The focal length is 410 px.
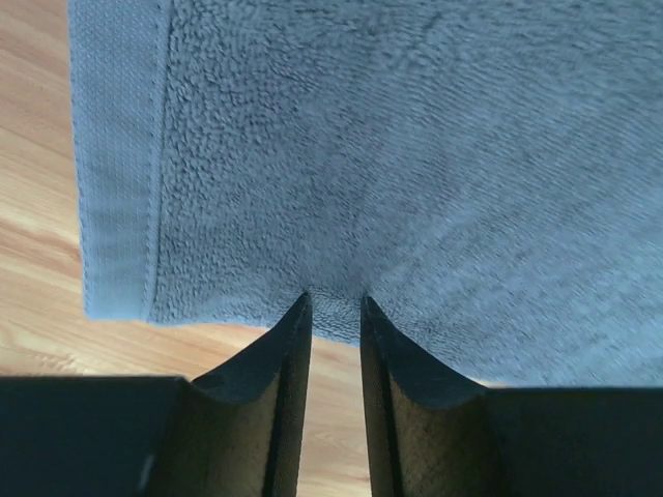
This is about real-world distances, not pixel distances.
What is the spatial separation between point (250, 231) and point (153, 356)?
0.107 metres

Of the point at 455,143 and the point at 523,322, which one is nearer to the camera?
the point at 455,143

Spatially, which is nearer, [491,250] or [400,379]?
[400,379]

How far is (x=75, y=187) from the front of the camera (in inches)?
4.90

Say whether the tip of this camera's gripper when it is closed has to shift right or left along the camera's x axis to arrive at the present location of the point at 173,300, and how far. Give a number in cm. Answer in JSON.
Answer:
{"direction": "left", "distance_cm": 5.4}

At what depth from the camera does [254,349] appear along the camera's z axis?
9.4cm

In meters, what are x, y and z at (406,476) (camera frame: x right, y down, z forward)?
(0.010, 0.034, 0.061)

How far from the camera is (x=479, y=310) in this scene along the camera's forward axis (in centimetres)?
15.0

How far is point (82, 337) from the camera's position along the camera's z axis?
180 mm

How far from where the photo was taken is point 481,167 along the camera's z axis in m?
0.110

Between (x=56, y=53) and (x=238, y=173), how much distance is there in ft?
0.168

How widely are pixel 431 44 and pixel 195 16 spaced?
52 millimetres

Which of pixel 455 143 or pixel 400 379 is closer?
pixel 400 379

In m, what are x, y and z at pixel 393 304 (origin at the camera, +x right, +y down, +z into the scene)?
(0.020, 0.020, 0.148)

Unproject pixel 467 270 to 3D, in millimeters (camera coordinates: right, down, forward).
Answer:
(44, 6, 136)

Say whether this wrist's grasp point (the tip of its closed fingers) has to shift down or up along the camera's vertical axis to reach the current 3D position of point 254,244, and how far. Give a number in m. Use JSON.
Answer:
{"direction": "up", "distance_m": 0.023}

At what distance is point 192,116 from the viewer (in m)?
0.100

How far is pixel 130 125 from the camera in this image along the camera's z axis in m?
0.102

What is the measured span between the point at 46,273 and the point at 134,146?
0.269 feet

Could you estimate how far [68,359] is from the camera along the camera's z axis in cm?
19.3

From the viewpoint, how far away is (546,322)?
0.156 metres

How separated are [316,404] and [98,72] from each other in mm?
189

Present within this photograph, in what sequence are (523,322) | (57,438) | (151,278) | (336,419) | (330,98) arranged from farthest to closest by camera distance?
1. (336,419)
2. (523,322)
3. (151,278)
4. (330,98)
5. (57,438)

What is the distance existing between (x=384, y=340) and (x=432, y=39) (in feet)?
0.233

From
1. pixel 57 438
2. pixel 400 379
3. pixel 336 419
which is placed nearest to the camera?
pixel 57 438

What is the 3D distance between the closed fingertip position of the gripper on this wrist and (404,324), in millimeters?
28

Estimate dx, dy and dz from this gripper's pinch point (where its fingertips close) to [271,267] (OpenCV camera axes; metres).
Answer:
(-0.021, -0.015, -0.015)
